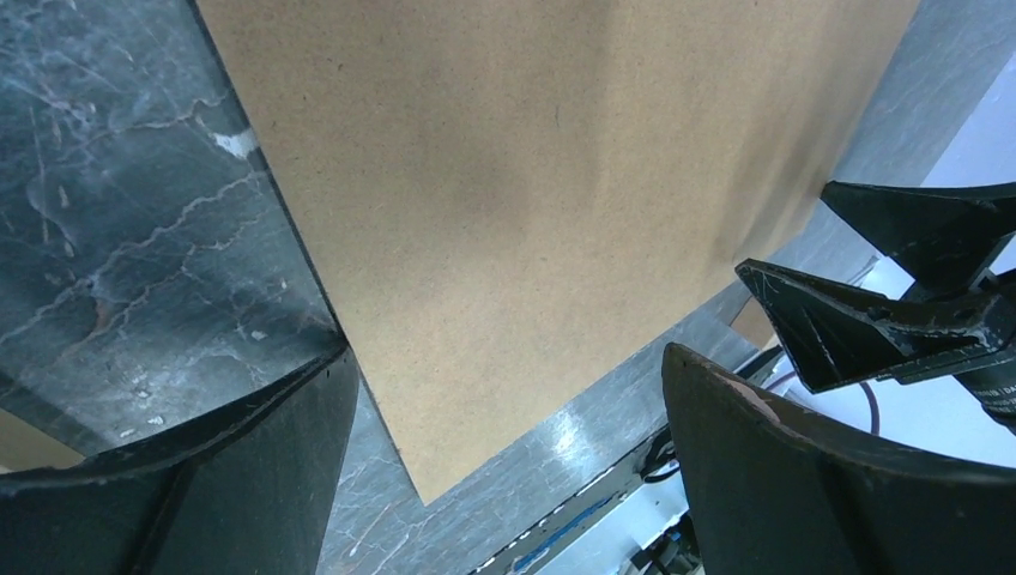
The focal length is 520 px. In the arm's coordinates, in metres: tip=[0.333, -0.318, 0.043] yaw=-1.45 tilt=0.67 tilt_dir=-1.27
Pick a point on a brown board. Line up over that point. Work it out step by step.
Brown board: at (540, 155)
Going straight down, the gripper lands at: (455, 299)
Error right in the picture ≈ 0.032 m
Error up in the picture ≈ 0.040 m
Picture right, in the arm's axes = (cos(yaw), sin(yaw)) = (cos(-1.45), sin(-1.45)) = (0.121, -0.993)
Picture up, in the arm's axes = (-sin(yaw), cos(yaw)) = (0.993, 0.121)
Move = error right · picture right + error up · picture up = 0.032 · (0.121, -0.993) + 0.040 · (0.993, 0.121) = (0.044, -0.027) m
New position = tip + move = (0.333, -0.318) + (0.044, -0.027) = (0.377, -0.345) m
Length of the move = √(0.044² + (-0.027)²) = 0.052 m
Lined up before moving (within 0.02 m)? 0.052 ≥ 0.02, so no
